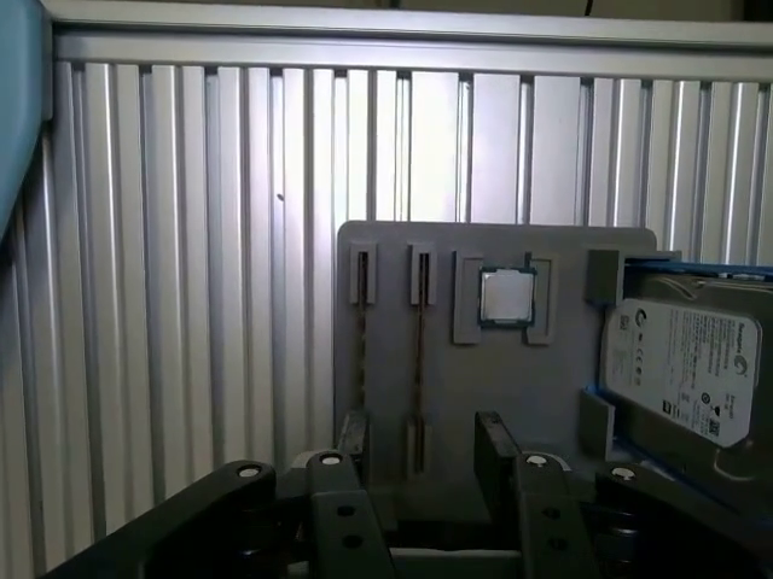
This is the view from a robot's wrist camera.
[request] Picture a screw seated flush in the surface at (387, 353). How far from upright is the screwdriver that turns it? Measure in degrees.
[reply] 1°.
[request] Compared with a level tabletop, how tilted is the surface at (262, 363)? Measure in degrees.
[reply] 0°.
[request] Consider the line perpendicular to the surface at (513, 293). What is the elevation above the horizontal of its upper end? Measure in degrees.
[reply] 88°.
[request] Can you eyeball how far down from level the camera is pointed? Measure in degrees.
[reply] 85°.
